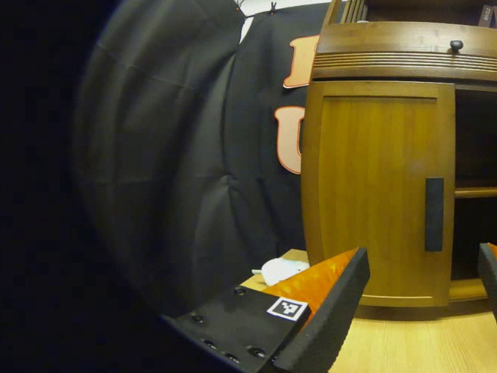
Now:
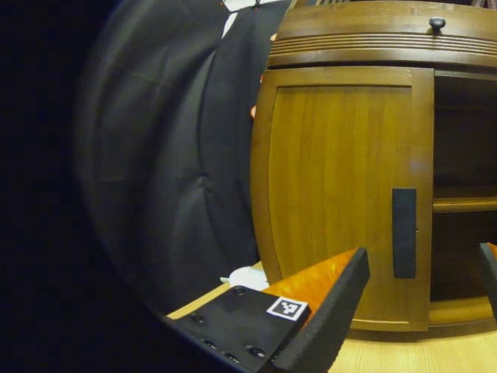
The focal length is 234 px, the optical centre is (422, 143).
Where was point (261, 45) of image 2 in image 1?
[280, 50]
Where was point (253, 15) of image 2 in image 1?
[270, 21]
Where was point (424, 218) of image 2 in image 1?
[448, 203]
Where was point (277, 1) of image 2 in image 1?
[292, 7]
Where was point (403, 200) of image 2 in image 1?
[434, 187]
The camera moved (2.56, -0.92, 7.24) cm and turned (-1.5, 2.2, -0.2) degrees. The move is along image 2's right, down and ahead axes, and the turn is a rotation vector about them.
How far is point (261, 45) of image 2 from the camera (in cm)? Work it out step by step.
Match in image 1: (280, 50)
Lens distortion: too large to triangulate
Depth by eye ≈ 77.4 cm
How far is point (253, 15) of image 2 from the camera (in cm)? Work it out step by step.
Match in image 1: (270, 21)
Lens distortion: too large to triangulate
Depth by eye ≈ 75.9 cm
